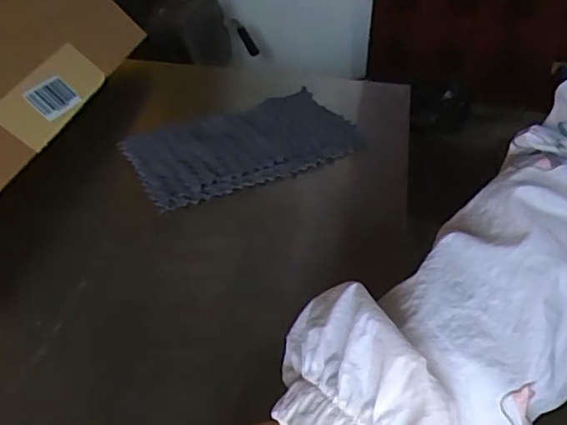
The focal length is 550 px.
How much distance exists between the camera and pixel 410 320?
21.4cm

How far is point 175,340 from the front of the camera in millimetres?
335

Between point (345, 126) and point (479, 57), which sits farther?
point (479, 57)

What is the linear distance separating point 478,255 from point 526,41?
3.414 ft

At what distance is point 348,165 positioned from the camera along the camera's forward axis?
1.553 ft

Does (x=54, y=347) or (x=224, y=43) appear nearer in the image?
(x=54, y=347)

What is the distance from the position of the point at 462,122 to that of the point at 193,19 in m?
0.61

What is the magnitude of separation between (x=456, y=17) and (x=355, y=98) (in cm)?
62.0

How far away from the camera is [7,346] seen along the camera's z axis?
34.2 cm

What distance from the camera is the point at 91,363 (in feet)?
1.06

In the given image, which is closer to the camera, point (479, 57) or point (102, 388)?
point (102, 388)

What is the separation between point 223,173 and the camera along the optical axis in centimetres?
45.4

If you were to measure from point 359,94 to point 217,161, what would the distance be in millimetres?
169

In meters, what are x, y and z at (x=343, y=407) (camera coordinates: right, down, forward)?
(0.022, 0.071, 0.199)

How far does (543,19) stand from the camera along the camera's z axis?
1.09 m

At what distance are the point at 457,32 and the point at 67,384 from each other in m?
1.00

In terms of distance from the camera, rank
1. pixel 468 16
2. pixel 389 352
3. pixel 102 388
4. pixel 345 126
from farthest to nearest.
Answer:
1. pixel 468 16
2. pixel 345 126
3. pixel 102 388
4. pixel 389 352

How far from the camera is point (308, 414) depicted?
0.20 meters

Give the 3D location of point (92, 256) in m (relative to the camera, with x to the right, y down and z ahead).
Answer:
(-0.135, 0.031, 0.388)

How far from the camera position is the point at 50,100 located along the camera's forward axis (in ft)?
1.51

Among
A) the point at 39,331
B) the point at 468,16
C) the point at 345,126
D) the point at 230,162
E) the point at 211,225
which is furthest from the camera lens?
the point at 468,16

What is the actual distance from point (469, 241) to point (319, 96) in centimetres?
32.2

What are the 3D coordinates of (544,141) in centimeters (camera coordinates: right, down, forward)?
(12.1, -3.3, 25.7)
